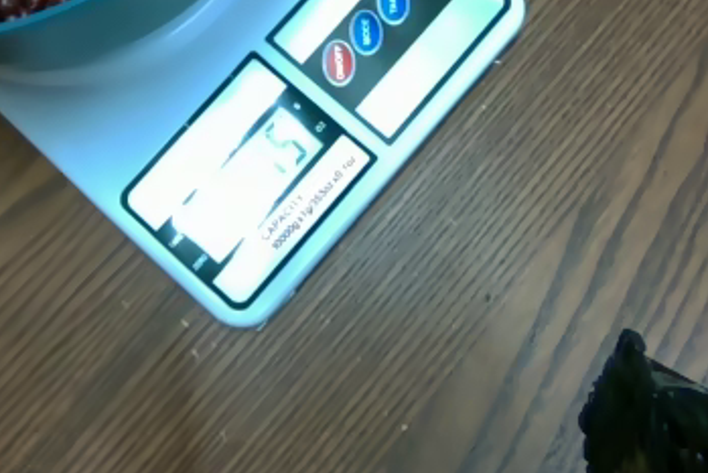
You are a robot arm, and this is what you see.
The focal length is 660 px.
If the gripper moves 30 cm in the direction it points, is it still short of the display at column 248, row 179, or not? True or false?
false
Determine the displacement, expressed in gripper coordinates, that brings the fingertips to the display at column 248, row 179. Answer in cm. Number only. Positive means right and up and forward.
(-1.4, -3.3, 12.1)
